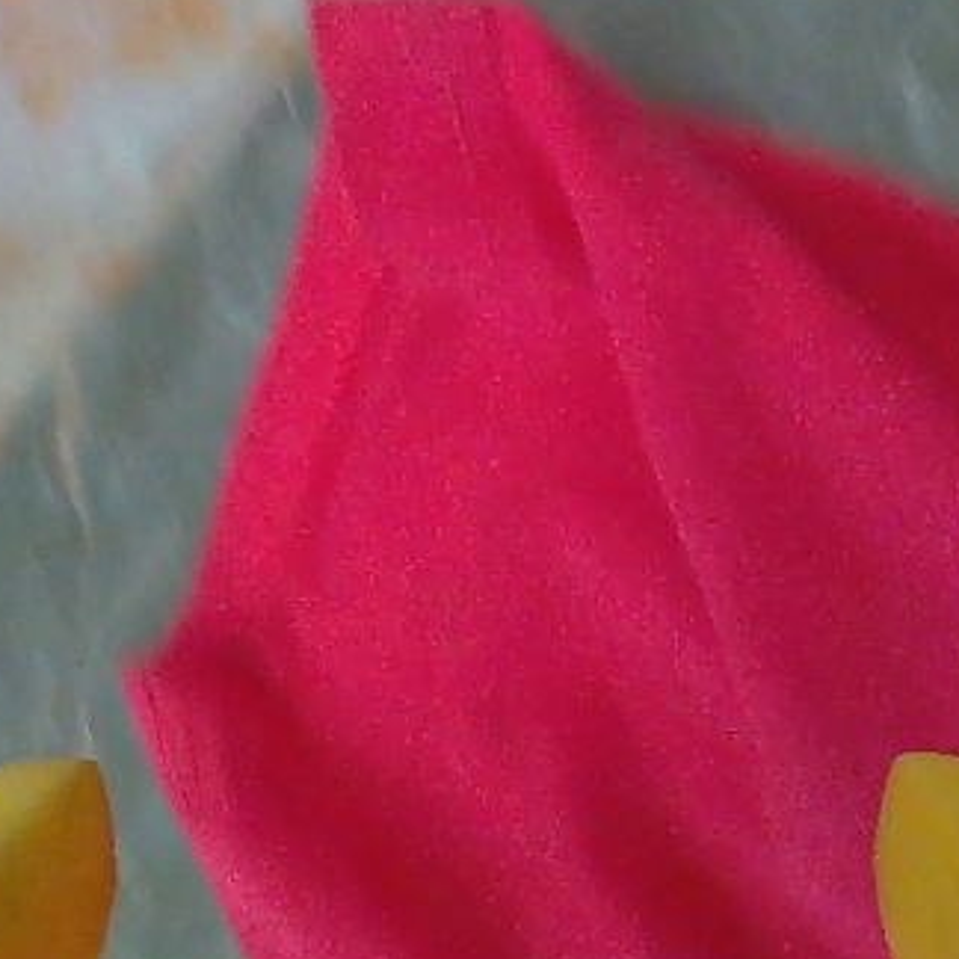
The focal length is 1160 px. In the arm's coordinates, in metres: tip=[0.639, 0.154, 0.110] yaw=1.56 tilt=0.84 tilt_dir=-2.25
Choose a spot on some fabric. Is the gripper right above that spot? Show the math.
Fabric: at (691, 475)
Going straight down, the gripper lands at: (842, 669)
Gap right in the picture ≈ -0.018 m
Gap up in the picture ≈ 0.024 m
Picture right, in the arm's axes = (cos(yaw), sin(yaw)) = (cos(1.56), sin(1.56)) = (0.011, 1.000)
Picture up, in the arm's axes = (-sin(yaw), cos(yaw)) = (-1.000, 0.011)
Move = gap right · picture right + gap up · picture up = -0.018 · (0.011, 1.000) + 0.024 · (-1.000, 0.011) = (-0.024, -0.018) m
New position = tip + move = (0.639, 0.154) + (-0.024, -0.018) = (0.615, 0.136) m
Distance to move = √((-0.024)² + (-0.018)²) = 0.030 m
Lined up (within 0.02 m)? 0.030 ≥ 0.02, so no
